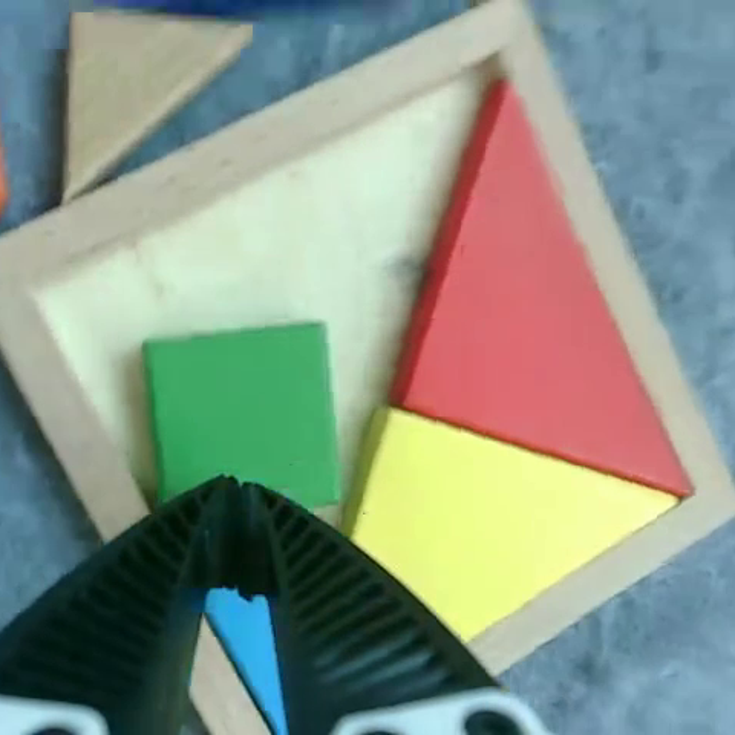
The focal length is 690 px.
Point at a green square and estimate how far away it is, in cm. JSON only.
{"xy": [242, 406], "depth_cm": 13.1}
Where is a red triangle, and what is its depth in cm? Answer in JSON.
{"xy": [524, 345], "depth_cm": 14.2}
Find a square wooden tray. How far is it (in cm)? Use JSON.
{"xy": [236, 146], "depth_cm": 13.2}
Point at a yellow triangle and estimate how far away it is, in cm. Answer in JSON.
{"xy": [496, 527], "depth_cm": 14.1}
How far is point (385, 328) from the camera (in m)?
0.145
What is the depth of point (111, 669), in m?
0.081
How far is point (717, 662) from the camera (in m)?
0.157
